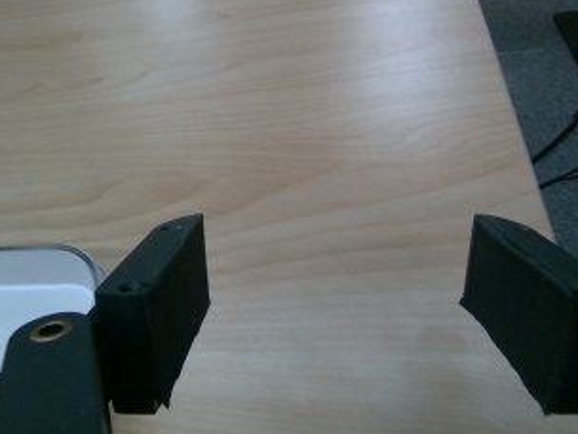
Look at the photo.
Roughly how far is point x=421, y=198 from point x=227, y=366 in the actual scene? A rough figure will do. Answer: around 4 inches
Roughly how far is point x=464, y=134 from point x=250, y=303 in the actual scene? A rough figure will do. Answer: around 5 inches
Roughly how far is point x=0, y=189 from point x=234, y=286 in the actual scene? A rough figure will do. Answer: around 6 inches
Point x=227, y=366 is less than 2.7 inches from camera, true? Answer: nope
How far is point x=96, y=130 from me, looking through this camera? A rough figure will do. Answer: around 10 inches
Compute the depth of point x=464, y=134 in camera coordinates. A rough figure will do. Answer: around 8 inches
